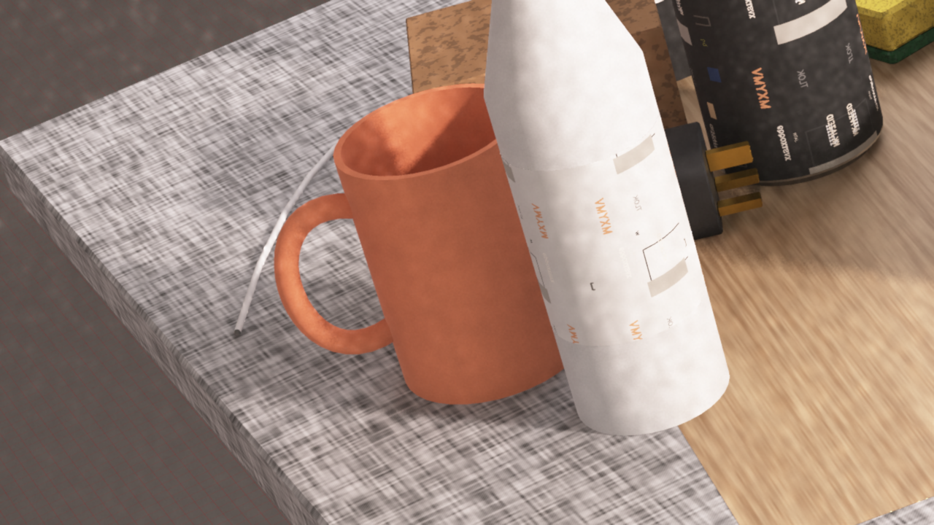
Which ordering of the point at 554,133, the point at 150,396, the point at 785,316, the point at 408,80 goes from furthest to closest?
the point at 150,396 → the point at 408,80 → the point at 785,316 → the point at 554,133

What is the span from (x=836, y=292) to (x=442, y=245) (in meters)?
0.159

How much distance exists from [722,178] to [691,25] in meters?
0.066

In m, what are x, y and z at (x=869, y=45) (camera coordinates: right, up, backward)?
(0.179, 0.096, -1.450)

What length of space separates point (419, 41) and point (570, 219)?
0.261 m

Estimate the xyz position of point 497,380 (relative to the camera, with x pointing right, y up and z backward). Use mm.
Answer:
(12, -46, -1273)

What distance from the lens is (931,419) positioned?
3.871ft

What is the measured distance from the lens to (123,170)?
1565 mm

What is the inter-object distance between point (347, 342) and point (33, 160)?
365 millimetres

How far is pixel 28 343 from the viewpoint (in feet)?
11.444

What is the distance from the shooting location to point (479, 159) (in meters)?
1.235

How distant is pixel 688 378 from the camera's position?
3.996 ft

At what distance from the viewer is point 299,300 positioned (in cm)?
127.9

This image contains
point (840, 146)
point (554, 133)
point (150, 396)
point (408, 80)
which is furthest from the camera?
point (150, 396)

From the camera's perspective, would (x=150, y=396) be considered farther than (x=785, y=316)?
Yes

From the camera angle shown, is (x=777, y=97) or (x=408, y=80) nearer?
(x=777, y=97)

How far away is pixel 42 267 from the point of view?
3.644m

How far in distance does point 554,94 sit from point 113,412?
2185 mm

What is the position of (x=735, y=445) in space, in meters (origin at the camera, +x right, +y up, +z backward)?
(0.099, -0.067, -1.200)

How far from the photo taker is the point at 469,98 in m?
1.293

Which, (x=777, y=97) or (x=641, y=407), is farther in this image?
(x=777, y=97)

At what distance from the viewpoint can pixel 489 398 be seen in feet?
4.189

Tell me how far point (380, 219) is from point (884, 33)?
0.297 metres
